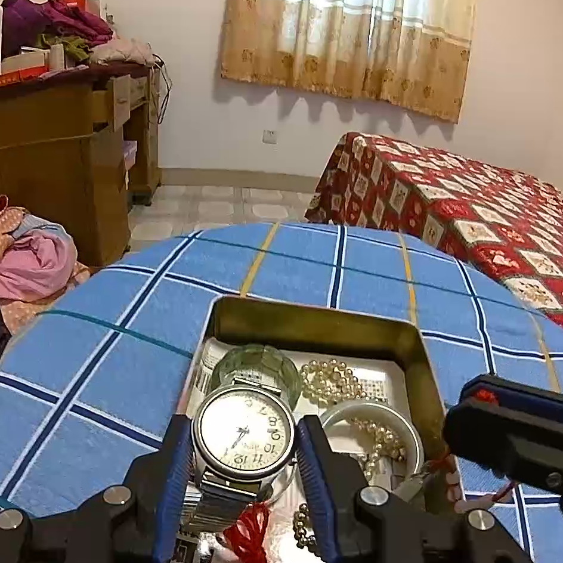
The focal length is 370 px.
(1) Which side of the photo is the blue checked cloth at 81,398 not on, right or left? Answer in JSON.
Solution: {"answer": "right"}
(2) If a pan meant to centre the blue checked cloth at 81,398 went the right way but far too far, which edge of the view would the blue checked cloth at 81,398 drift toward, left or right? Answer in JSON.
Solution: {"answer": "right"}
